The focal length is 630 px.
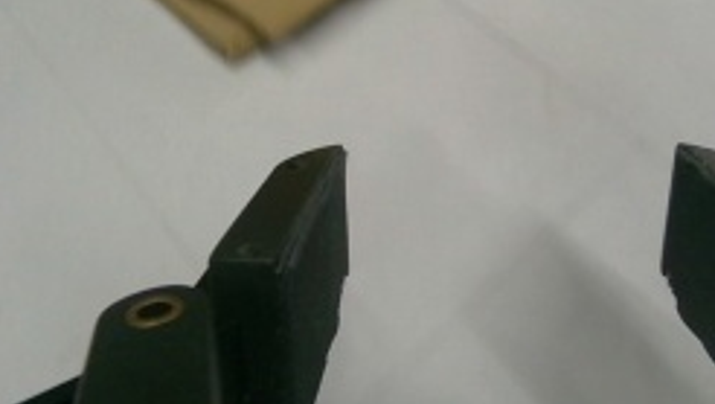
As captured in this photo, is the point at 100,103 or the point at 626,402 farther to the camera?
the point at 100,103

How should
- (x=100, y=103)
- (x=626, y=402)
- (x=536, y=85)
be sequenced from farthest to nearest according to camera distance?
(x=100, y=103)
(x=536, y=85)
(x=626, y=402)

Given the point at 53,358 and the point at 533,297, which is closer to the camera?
the point at 533,297

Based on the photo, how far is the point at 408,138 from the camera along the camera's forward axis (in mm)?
150

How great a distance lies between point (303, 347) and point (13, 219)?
4.69 inches

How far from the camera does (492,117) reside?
147mm

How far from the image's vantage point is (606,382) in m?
0.12

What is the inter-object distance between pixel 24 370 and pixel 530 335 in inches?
4.32

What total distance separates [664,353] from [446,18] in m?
0.10

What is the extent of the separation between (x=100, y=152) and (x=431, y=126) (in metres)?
0.09

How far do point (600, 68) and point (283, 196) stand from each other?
9.5cm

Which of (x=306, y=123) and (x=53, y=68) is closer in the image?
(x=306, y=123)

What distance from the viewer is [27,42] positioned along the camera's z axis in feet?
0.64

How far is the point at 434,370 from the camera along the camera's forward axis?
0.13 metres

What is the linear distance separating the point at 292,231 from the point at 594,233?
7.9cm

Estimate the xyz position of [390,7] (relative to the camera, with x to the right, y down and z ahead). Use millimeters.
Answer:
(9, -52, 166)

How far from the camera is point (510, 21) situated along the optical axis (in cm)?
15.6

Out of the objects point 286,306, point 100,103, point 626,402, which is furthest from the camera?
point 100,103

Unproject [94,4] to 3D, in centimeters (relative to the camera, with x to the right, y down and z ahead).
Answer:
(-7.7, -5.9, 19.6)

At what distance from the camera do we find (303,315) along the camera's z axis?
0.252ft

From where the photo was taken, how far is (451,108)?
0.15 metres

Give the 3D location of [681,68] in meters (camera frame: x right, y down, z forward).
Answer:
(0.078, -0.032, 0.140)

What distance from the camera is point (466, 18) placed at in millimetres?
159
